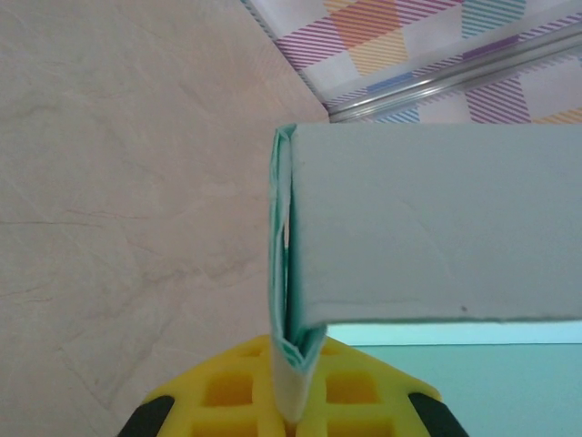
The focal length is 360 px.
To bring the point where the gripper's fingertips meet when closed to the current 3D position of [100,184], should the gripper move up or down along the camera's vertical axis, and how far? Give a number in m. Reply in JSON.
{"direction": "up", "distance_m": 0.055}

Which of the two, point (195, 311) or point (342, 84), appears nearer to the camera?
point (195, 311)

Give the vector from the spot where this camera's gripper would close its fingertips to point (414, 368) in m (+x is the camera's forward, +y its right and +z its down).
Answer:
(0.038, 0.047, 0.020)

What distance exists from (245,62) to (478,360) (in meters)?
0.384

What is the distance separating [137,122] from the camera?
240mm

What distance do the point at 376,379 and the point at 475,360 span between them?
0.089 meters

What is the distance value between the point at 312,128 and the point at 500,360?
0.417 feet

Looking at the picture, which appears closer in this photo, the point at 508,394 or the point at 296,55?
the point at 508,394

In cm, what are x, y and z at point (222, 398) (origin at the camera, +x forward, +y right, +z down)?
(7.0, -1.2, 3.5)

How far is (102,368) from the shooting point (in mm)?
183

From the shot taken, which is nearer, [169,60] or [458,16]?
[169,60]

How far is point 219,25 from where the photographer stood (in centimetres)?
37.2

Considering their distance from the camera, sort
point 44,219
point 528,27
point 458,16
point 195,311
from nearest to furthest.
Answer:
point 44,219 → point 195,311 → point 458,16 → point 528,27

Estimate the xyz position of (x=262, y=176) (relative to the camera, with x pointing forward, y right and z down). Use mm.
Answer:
(394, -26, -48)

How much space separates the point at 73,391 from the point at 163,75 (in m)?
0.220

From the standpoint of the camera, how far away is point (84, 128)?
0.659 ft

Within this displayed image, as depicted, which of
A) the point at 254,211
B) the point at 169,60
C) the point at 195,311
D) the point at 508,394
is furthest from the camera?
the point at 254,211

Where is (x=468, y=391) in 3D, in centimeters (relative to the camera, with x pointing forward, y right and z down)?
(12.9, 6.7, 6.3)

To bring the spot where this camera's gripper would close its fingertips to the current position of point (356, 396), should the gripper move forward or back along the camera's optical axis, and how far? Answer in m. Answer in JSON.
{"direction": "back", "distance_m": 0.022}

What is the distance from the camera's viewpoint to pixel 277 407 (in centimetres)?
5.8

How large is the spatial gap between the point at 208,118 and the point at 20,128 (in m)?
0.167

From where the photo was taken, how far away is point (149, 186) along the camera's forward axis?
9.40 inches

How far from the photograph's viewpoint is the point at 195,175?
0.938ft

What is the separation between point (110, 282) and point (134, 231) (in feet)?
0.117

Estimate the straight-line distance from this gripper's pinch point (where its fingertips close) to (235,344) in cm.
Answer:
21.1

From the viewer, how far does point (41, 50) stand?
0.612 feet

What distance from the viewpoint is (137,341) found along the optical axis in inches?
8.10
